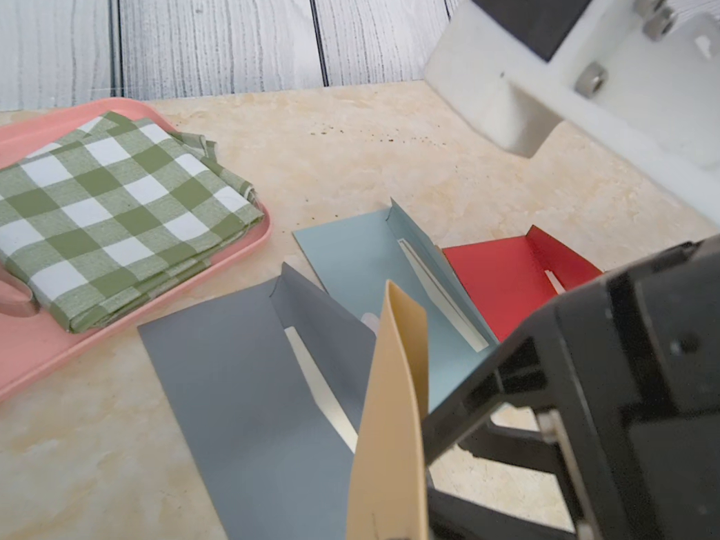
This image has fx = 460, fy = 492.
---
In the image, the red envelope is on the right.
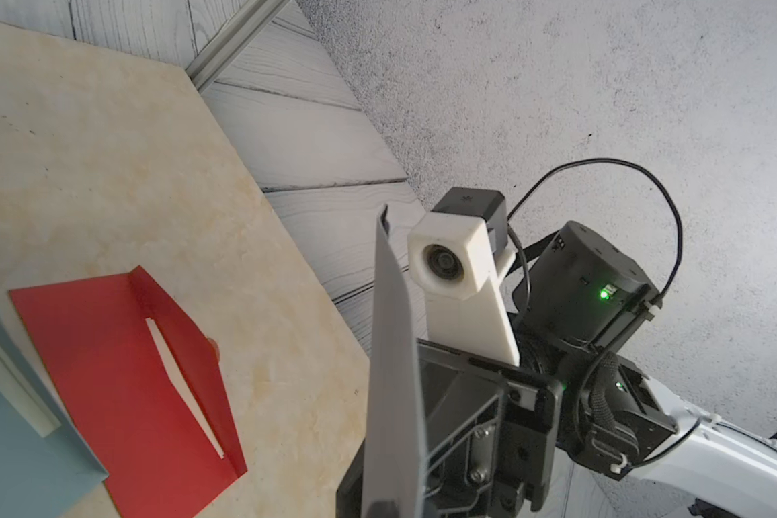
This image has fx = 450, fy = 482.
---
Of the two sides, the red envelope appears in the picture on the left.
